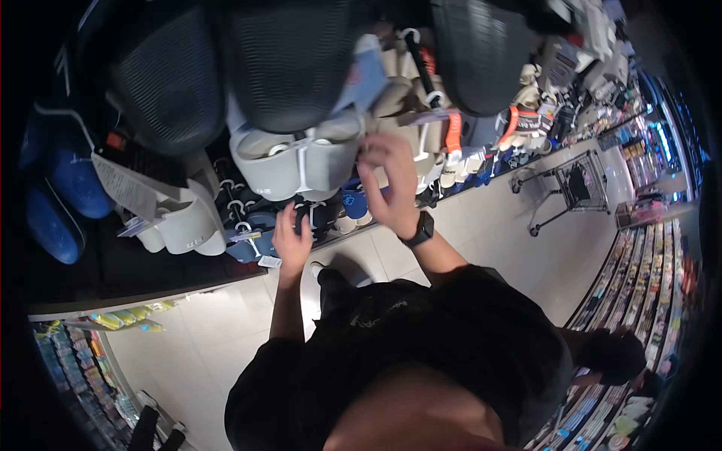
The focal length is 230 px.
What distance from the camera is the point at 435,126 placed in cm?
42.2

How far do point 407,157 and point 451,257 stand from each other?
7.98 inches

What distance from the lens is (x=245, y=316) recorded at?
1289 millimetres

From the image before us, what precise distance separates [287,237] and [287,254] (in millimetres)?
37

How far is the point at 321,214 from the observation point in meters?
0.725

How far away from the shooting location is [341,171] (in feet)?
1.238

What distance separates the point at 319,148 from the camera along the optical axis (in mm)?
338

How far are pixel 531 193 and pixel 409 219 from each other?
2151 millimetres

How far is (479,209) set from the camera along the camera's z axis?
1.775m

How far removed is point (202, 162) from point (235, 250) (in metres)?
0.373

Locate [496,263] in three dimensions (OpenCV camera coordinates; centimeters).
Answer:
(120.4, 40.5, 187.4)

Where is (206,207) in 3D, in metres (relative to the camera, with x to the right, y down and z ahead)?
(-0.261, -0.020, 0.308)

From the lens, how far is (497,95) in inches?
5.74

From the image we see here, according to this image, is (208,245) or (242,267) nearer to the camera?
(208,245)

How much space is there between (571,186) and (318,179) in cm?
203.2

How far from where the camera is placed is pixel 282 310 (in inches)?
17.52

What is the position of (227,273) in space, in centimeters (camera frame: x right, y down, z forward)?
(-54.9, 21.5, 77.1)

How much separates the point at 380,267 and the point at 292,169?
4.193ft

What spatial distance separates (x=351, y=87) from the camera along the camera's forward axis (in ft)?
0.552
